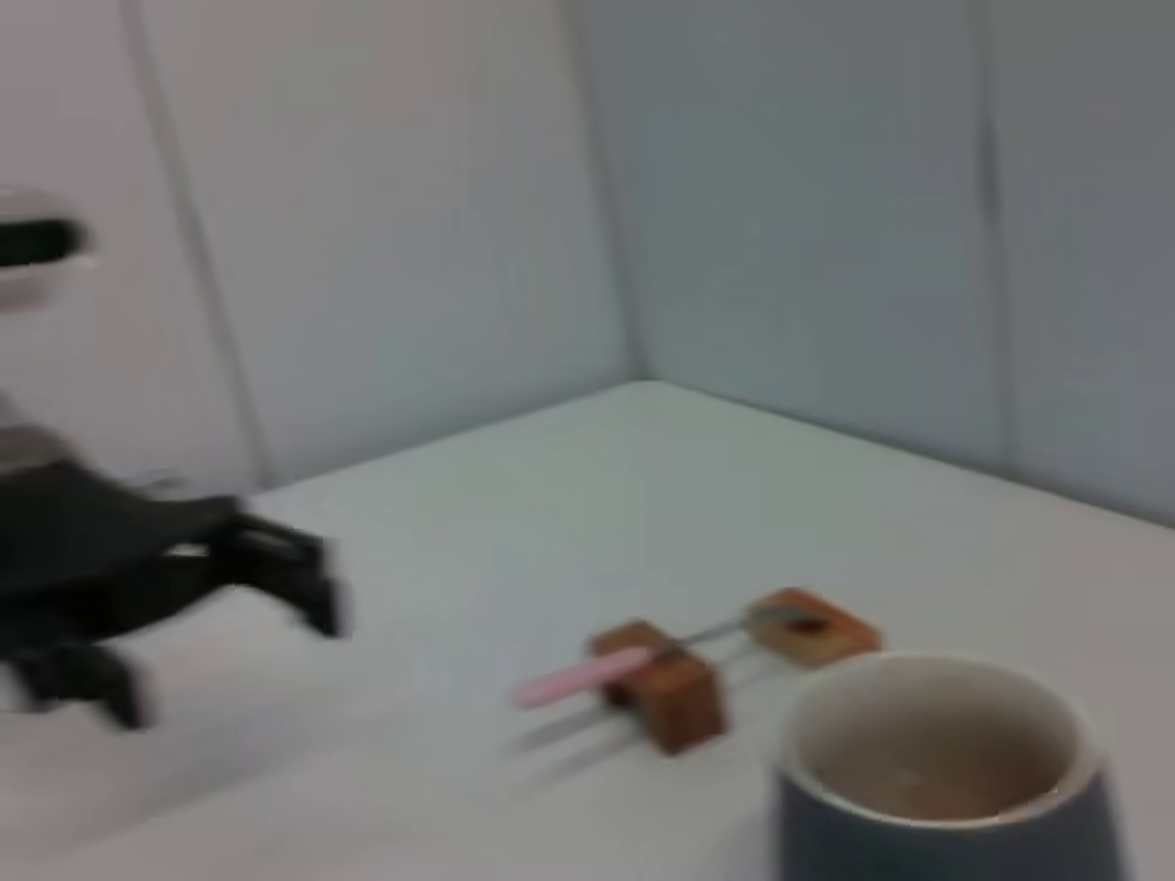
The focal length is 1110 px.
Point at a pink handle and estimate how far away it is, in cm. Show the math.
Pixel: (601, 670)
Edge pixels: (514, 700), (655, 653)
Size in pixels = sqrt((655 - 514)^2 + (700 - 653)^2) = 149 px
True size: about 6.0 cm
Distance from the camera = focal length * true size / size in pixels = 1110 * 6.0 / 149 = 44.7 cm
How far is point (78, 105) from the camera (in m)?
0.773
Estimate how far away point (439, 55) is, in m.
0.870
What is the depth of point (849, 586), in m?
0.556
